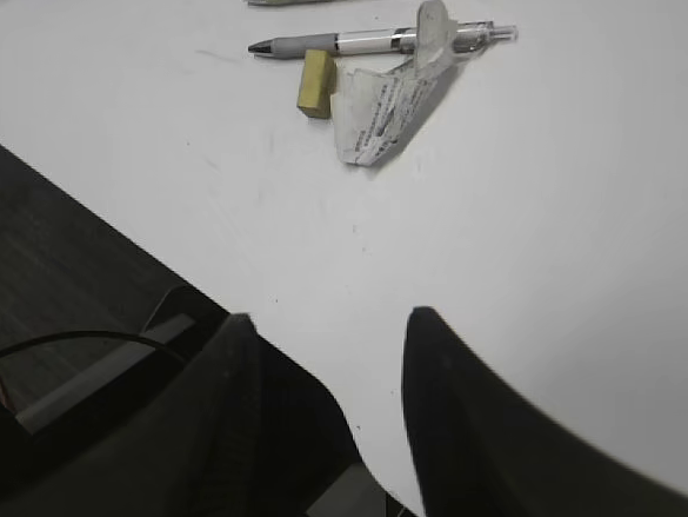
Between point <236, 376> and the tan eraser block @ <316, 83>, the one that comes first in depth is point <236, 376>.
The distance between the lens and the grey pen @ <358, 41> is 30.8 centimeters.
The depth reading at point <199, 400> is 8.4 centimeters.
